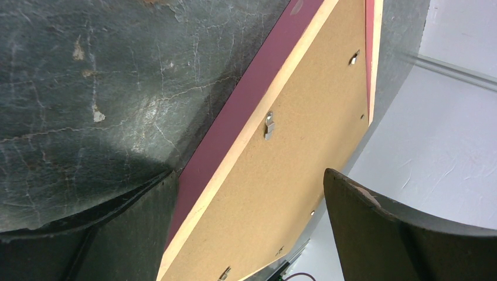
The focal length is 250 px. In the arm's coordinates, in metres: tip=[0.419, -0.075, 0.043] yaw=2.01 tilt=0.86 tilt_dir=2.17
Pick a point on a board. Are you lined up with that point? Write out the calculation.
Board: pixel (247, 228)
Going straight down, the gripper lands at: (232, 161)
Error right in the image ≈ 0.023 m
Error up in the image ≈ -0.131 m
Image right, in the arm's axes = (cos(yaw), sin(yaw)) = (cos(2.01), sin(2.01)) = (-0.425, 0.905)
Image up, in the arm's axes = (-sin(yaw), cos(yaw)) = (-0.905, -0.425)
Move = error right · image right + error up · image up = 0.023 · (-0.425, 0.905) + (-0.131) · (-0.905, -0.425) = (0.109, 0.076) m
Goal = tip + move = (0.419, -0.075) + (0.109, 0.076) = (0.528, 0.001) m
Distance to move = √(0.109² + 0.076²) = 0.133 m
Lined up (within 0.02 m)? 0.133 ≥ 0.02, so no
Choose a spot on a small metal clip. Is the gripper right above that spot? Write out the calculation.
Small metal clip: pixel (269, 123)
Going straight down, the gripper lands at: (232, 161)
Error right in the image ≈ 0.046 m
Error up in the image ≈ -0.002 m
Image right, in the arm's axes = (cos(yaw), sin(yaw)) = (cos(2.01), sin(2.01)) = (-0.425, 0.905)
Image up, in the arm's axes = (-sin(yaw), cos(yaw)) = (-0.905, -0.425)
Move = error right · image right + error up · image up = 0.046 · (-0.425, 0.905) + (-0.002) · (-0.905, -0.425) = (-0.018, 0.042) m
Goal = tip + move = (0.419, -0.075) + (-0.018, 0.042) = (0.401, -0.033) m
Distance to move = √((-0.018)² + 0.042²) = 0.046 m
Lined up (within 0.02 m)? 0.046 ≥ 0.02, so no
